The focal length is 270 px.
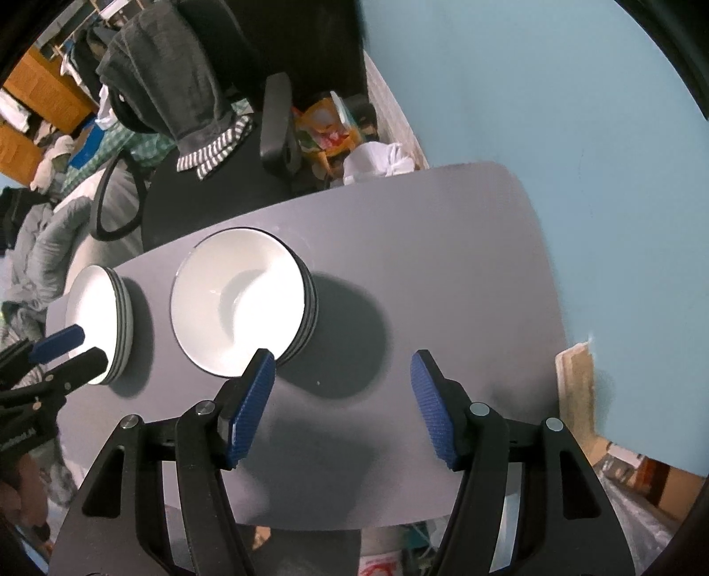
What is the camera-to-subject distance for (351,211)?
0.28 m

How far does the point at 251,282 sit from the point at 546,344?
0.989 ft

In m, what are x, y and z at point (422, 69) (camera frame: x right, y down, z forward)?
(0.146, -0.406, 0.375)

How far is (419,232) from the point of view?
262 mm

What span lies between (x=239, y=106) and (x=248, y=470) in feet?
2.59

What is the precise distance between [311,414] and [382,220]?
8.06 inches

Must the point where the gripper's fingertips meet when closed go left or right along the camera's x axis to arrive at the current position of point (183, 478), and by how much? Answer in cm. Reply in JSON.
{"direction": "left", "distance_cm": 4.1}

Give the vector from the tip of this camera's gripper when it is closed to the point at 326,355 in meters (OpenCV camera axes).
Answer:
(-0.017, 0.028, 0.125)

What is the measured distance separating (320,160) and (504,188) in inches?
24.29

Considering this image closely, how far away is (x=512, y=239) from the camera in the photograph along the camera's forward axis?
24.5cm

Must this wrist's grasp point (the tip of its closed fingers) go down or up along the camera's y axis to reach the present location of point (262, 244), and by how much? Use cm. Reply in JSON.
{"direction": "up", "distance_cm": 7.1}

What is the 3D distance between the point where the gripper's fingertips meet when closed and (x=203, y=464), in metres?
0.09

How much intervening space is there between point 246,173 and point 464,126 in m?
0.47

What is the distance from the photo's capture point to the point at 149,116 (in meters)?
0.49

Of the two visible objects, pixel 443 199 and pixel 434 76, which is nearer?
pixel 443 199

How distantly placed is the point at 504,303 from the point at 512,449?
207 mm

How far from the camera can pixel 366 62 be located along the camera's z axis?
0.71 meters

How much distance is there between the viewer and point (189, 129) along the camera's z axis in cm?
57.7

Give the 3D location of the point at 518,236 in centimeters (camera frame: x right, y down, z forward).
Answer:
(18.5, -5.4, 24.5)

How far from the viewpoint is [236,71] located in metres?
0.46

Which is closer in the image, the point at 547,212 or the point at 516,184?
the point at 547,212

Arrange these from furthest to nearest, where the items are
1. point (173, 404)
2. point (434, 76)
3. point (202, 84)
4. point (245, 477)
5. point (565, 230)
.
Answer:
point (202, 84) > point (434, 76) > point (173, 404) > point (245, 477) > point (565, 230)

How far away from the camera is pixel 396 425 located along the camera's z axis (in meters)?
0.23

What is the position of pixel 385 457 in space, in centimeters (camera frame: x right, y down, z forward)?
(4.1, 16.4, 22.8)

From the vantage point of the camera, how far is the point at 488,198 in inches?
10.10

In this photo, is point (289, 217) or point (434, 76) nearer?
point (289, 217)

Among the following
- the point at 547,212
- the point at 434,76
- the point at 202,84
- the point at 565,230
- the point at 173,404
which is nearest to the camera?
the point at 565,230
